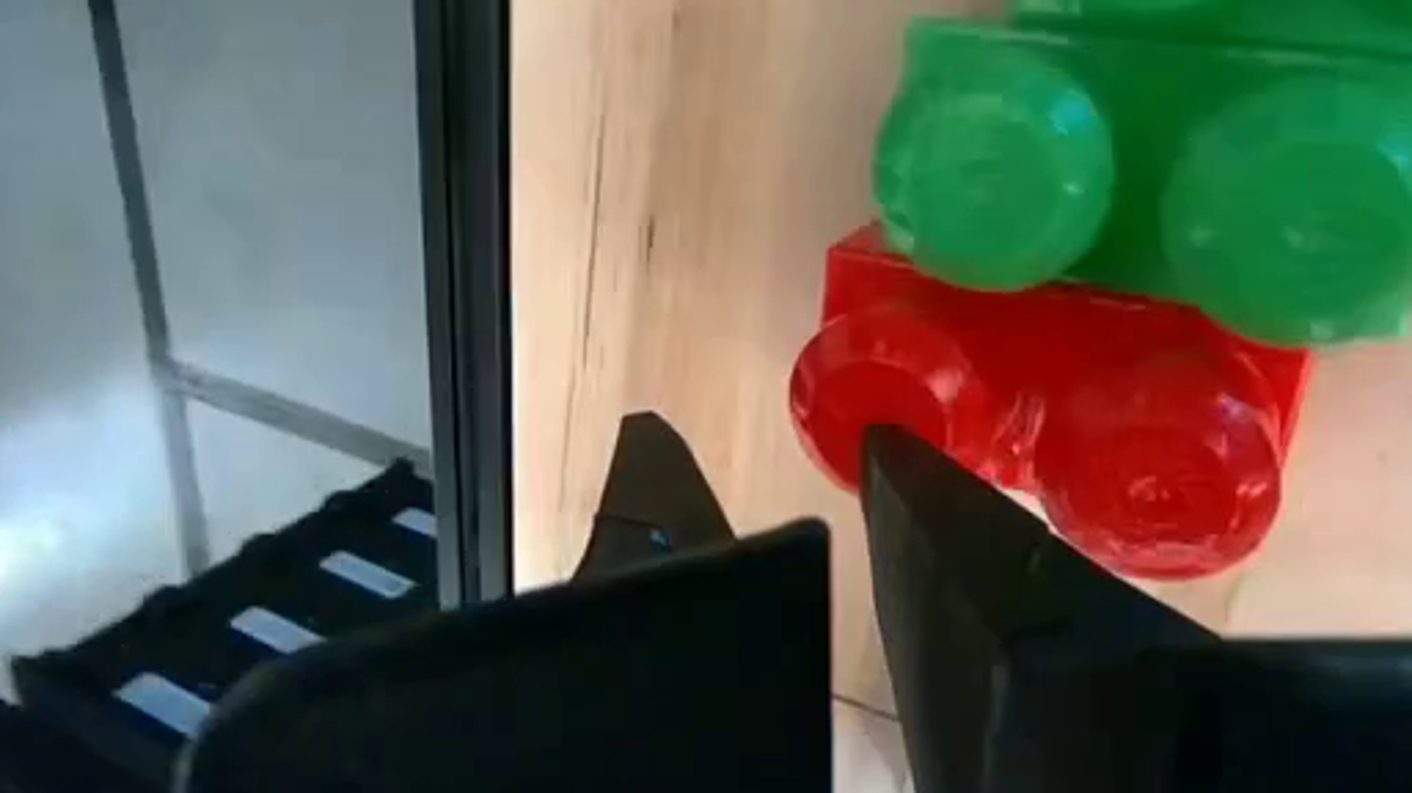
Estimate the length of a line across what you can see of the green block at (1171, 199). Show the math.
Real span ≈ 2.7 cm
Endpoints: (1164, 295), (1183, 46)
Span in the image = √((1183 − 1164)² + (295 − 46)²) = 250 px
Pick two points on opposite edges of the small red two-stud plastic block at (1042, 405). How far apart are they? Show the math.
Real span ≈ 5.3 cm
Endpoints: (815, 337), (1279, 477)
Span in the image = √((1279 − 815)² + (477 − 337)²) = 485 px
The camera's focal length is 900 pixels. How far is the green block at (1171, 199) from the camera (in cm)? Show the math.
Distance = focal length × real span ÷ span in the image = 900 × 2.7 ÷ 250 = 9.7 cm
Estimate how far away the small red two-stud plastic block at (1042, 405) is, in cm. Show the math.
Distance = focal length × real span ÷ span in the image = 900 × 5.3 ÷ 485 = 9.8 cm
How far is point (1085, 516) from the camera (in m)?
0.102
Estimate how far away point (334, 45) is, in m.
1.093
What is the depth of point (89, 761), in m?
0.312
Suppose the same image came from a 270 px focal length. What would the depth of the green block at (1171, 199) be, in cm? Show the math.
Distance = focal length × real span ÷ span in the image = 270 × 2.7 ÷ 250 = 2.9 cm
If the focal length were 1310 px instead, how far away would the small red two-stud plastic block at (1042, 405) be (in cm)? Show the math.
Distance = focal length × real span ÷ span in the image = 1310 × 5.3 ÷ 485 = 14.3 cm
